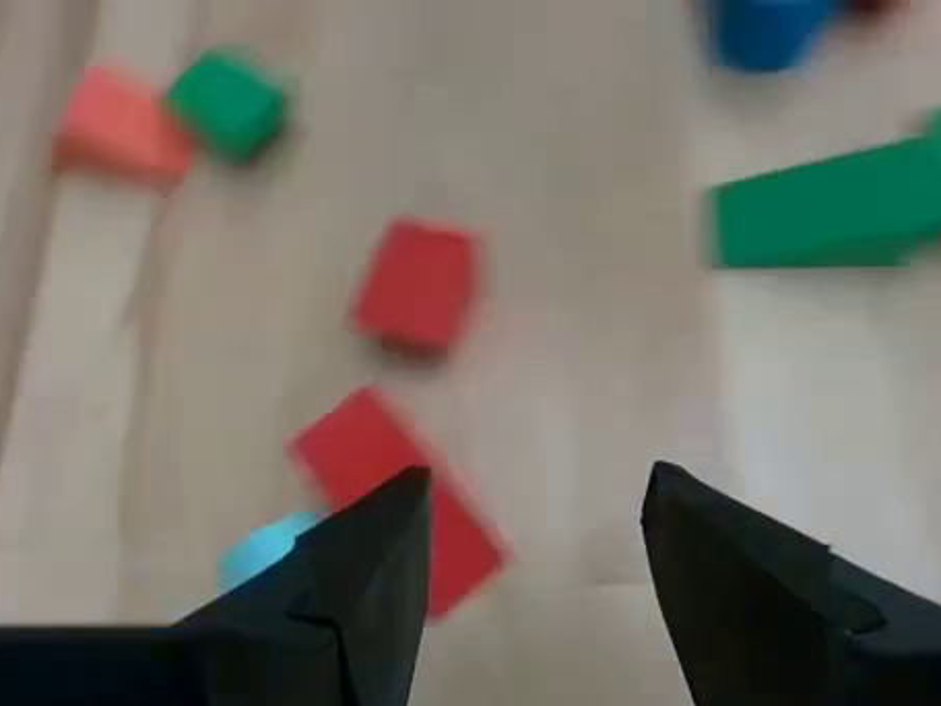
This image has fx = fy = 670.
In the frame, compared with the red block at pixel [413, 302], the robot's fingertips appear lower.
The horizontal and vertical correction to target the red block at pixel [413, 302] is 3.3 centimeters to the left and 0.5 centimeters up.
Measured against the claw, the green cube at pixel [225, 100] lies left.
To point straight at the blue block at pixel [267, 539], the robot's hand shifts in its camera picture down.
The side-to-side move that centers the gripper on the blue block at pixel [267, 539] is 7.1 centimeters to the left.
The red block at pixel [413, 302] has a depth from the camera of 20.0 centimeters.
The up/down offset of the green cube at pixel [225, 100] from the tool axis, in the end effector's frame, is 6.3 centimeters up.
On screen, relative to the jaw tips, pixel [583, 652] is lower.
